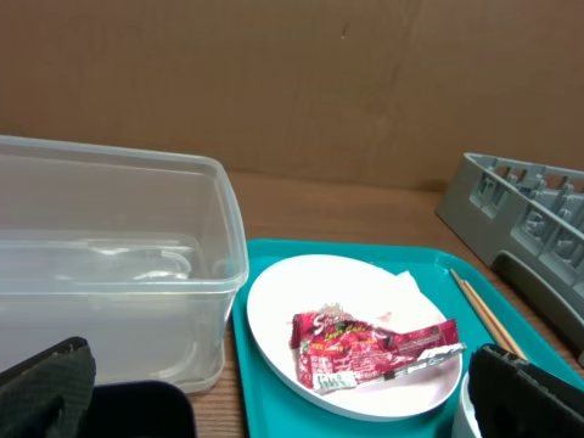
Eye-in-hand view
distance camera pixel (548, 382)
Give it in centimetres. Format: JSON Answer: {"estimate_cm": 7.3}
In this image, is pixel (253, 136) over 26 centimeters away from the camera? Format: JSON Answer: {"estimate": true}
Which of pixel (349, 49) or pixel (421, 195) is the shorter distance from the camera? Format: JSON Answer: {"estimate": "pixel (349, 49)"}
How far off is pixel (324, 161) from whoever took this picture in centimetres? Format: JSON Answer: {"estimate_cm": 64.4}
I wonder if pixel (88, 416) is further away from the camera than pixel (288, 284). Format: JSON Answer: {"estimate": false}
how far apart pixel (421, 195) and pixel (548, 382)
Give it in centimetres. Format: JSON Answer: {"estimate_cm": 66.1}
